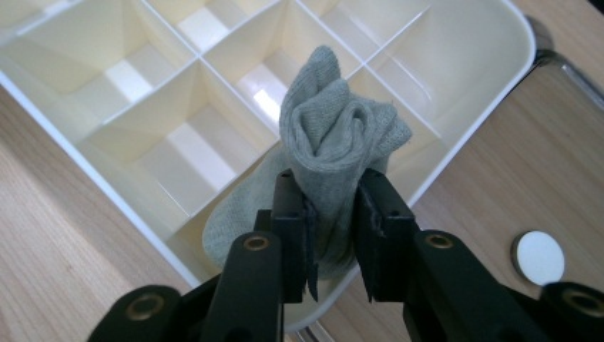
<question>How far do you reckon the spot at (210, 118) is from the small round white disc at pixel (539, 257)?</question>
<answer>235 mm</answer>
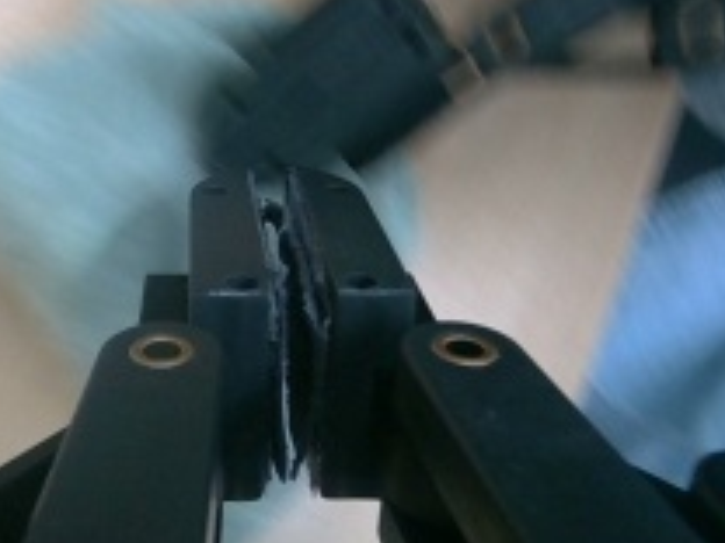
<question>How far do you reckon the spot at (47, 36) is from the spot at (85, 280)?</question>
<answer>50 mm</answer>
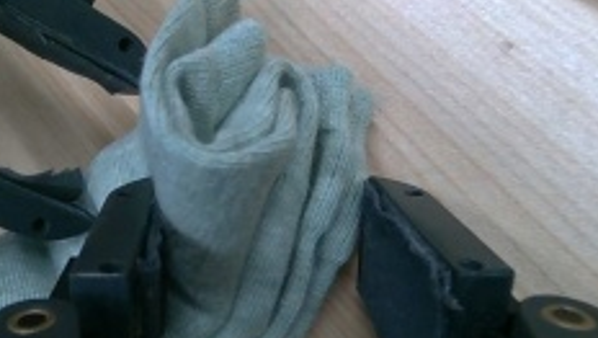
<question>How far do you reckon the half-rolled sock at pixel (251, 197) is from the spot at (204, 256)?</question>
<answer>11 mm</answer>
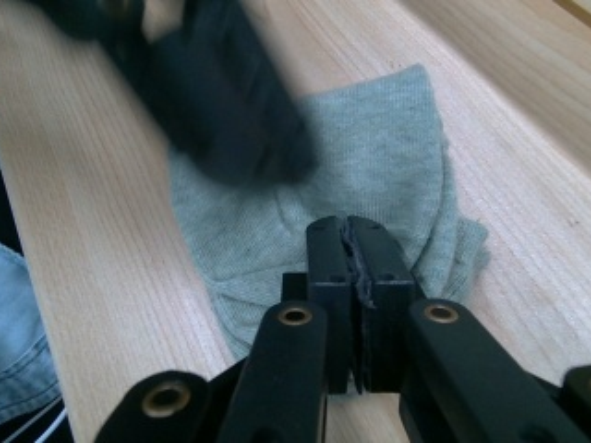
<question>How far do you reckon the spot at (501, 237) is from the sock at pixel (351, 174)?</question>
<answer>50 mm</answer>
